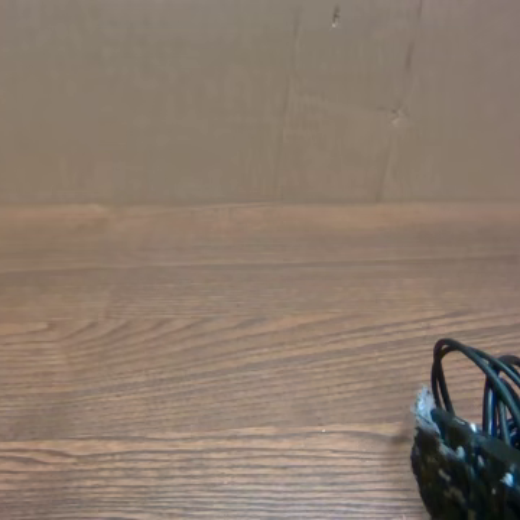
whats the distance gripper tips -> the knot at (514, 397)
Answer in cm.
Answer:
21.1 cm.
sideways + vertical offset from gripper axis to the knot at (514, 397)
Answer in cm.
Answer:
Right by 16.0 cm; down by 8.9 cm.
